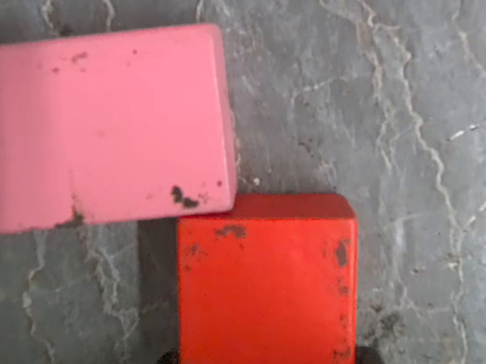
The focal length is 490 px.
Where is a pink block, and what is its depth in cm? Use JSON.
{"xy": [7, 139], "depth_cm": 7.4}
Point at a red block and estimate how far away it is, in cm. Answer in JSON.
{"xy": [268, 260], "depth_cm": 7.1}
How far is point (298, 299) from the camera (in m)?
0.07
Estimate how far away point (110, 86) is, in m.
0.07
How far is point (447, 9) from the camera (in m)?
0.09
